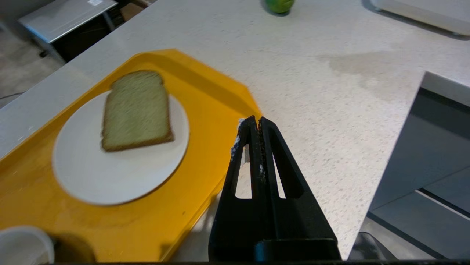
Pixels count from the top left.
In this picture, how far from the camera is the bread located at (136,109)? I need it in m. 0.383 metres.
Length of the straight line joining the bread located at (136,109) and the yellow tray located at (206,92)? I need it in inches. 4.8 inches.
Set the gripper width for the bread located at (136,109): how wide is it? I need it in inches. 4.2 inches.
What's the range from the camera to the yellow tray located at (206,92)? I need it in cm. 43.2 centimetres.
